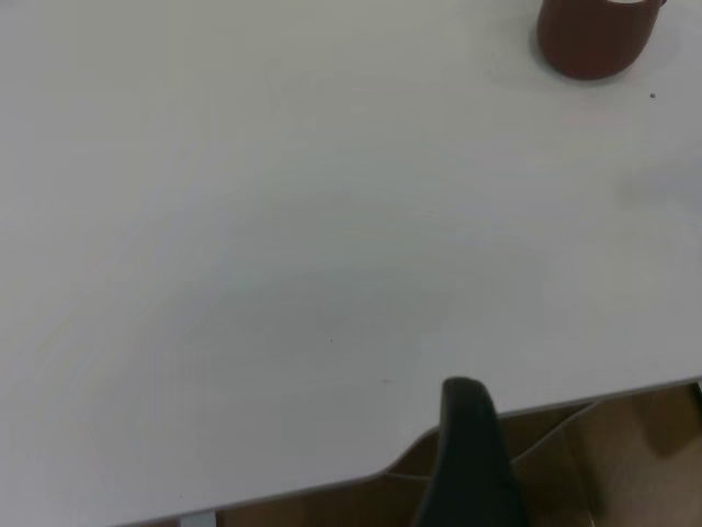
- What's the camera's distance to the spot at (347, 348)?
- Approximately 0.480 meters.
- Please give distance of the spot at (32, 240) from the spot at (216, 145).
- Looks like 0.159 meters.
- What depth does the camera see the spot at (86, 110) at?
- Looks like 0.572 meters.
